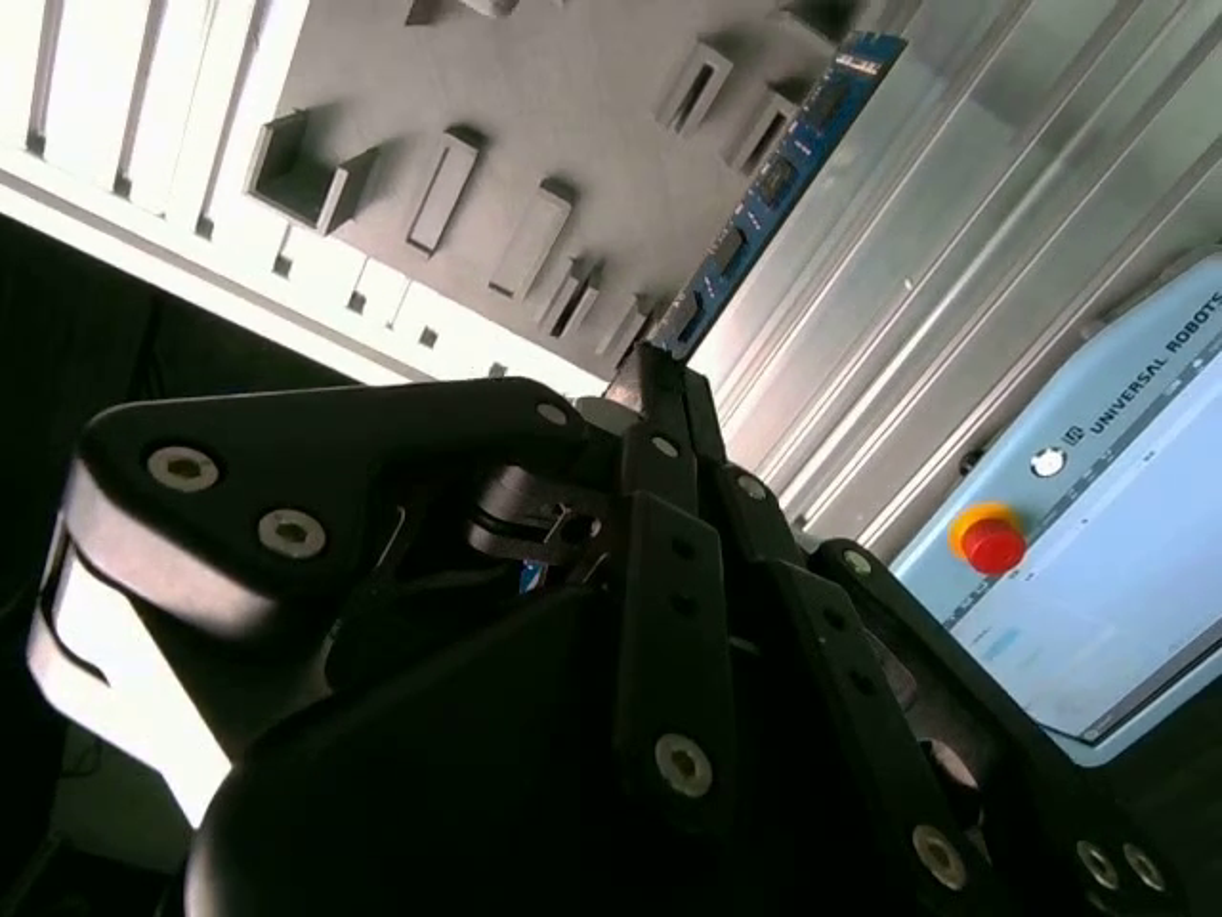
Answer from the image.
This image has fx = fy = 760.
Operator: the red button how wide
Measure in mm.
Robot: 29 millimetres
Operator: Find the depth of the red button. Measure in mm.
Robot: 384 millimetres
